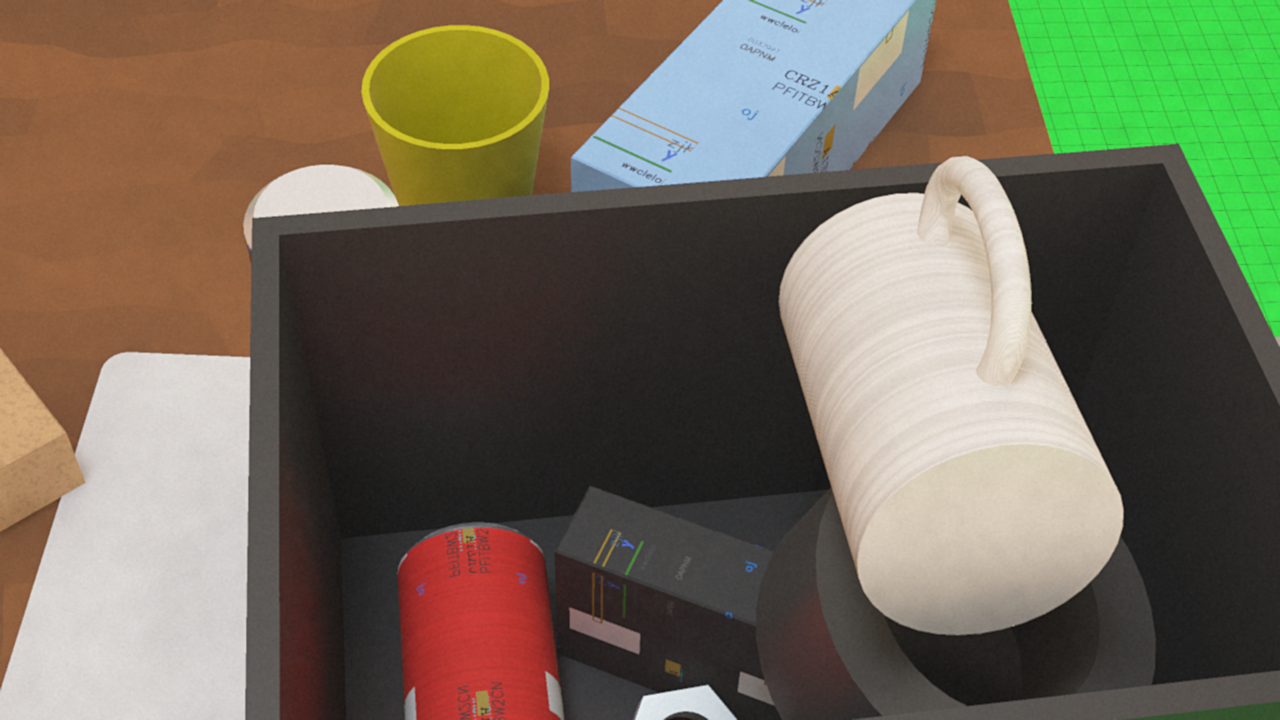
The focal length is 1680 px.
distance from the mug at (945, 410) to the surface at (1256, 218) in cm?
Roughly 155.6 centimetres in a straight line.
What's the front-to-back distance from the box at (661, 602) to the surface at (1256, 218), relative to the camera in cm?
130.3 centimetres more distance.
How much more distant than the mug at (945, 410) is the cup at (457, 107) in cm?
30.9 centimetres more distance.
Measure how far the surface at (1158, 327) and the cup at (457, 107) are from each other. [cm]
roughly 33.0 centimetres
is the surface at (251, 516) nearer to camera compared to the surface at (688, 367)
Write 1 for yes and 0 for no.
1
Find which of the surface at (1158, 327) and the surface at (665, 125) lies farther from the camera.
The surface at (665, 125), I'd say.
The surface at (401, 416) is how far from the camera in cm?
Maybe 59.4 centimetres.
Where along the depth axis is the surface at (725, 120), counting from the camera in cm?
The camera is 70.6 centimetres from the surface at (725, 120).
